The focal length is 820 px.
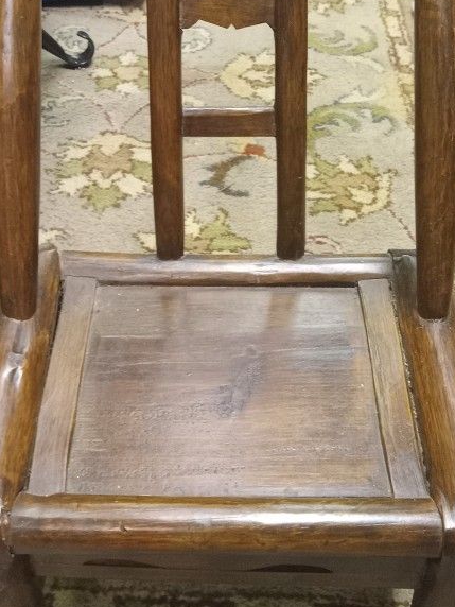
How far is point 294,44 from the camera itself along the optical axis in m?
0.71

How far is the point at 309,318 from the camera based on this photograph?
793 mm

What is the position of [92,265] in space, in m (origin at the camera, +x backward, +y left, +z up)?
(-0.83, 0.14, 0.04)

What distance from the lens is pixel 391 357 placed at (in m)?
0.75

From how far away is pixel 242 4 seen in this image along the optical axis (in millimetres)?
693

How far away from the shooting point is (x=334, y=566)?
25.6 inches

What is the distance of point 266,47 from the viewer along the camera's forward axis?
168 centimetres

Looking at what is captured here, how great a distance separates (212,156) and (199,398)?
2.64ft

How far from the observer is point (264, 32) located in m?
1.71

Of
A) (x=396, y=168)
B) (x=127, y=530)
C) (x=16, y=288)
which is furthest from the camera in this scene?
(x=396, y=168)

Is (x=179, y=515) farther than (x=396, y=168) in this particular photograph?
No

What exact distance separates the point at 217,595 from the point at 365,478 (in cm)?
38

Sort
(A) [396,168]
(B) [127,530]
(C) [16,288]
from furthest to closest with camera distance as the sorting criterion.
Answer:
(A) [396,168]
(C) [16,288]
(B) [127,530]

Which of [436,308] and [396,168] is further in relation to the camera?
[396,168]

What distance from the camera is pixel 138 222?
1.34 m

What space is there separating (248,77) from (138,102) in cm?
23

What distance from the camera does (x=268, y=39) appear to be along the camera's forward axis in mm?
1695

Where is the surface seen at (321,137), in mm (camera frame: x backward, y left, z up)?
(-1492, -175, 307)

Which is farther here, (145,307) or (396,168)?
(396,168)

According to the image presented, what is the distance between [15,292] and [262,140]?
86 cm

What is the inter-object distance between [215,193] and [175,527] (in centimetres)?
86

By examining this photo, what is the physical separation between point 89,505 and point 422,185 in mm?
372

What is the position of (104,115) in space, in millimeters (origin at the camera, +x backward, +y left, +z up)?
(-1528, 235, 359)
